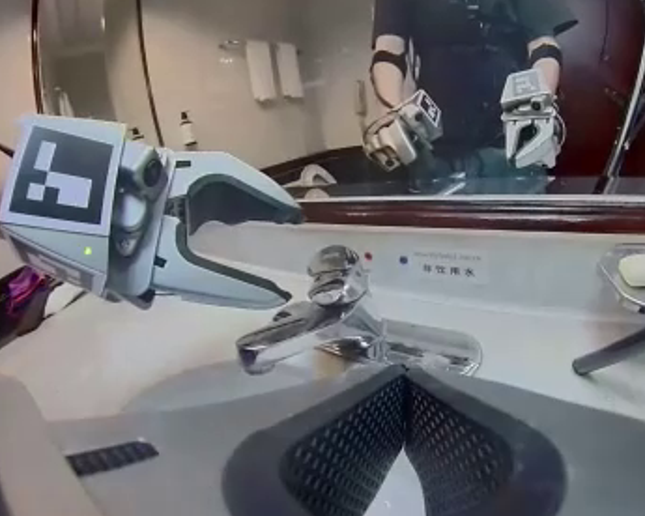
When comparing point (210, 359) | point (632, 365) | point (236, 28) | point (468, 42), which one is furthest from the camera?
point (236, 28)

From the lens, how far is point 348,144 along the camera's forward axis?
1.913 m

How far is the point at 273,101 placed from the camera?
164.0 cm

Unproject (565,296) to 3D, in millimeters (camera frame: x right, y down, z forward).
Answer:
(244, 48, 222)

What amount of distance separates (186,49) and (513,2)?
1501 mm

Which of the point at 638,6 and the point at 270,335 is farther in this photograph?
the point at 638,6

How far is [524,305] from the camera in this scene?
25.8 cm

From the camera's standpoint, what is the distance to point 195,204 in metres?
0.219

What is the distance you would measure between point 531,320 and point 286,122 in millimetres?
1826

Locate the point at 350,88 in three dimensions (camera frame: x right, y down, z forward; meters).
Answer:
(0.136, -1.118, 1.689)

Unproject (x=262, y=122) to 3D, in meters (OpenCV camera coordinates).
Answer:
(-0.390, -0.793, 1.625)

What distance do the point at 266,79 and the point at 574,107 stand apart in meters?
1.595

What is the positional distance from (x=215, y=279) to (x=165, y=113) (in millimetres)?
1455

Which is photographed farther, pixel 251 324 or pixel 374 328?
pixel 251 324

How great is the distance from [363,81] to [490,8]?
127.6 centimetres

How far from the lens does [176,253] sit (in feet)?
0.626

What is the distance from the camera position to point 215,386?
1.052ft

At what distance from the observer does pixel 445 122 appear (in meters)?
0.697

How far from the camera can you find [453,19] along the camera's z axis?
1.748 feet

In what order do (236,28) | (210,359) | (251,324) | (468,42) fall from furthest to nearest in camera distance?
1. (236,28)
2. (468,42)
3. (251,324)
4. (210,359)

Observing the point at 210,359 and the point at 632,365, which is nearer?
the point at 632,365

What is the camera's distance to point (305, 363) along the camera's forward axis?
31.4cm

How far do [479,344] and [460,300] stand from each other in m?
0.072
